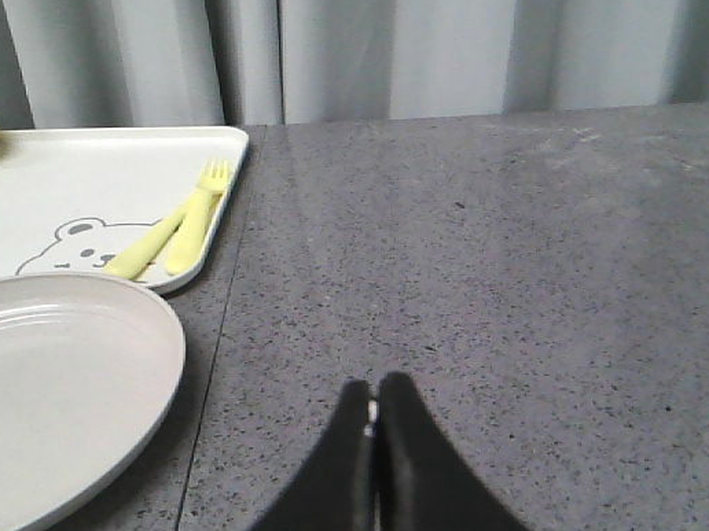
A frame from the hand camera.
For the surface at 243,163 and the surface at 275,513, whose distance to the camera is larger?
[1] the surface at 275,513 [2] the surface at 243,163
[2]
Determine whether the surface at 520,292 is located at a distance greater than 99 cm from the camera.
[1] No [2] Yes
[1]
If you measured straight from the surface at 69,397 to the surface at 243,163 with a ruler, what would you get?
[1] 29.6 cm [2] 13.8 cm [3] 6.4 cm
[1]
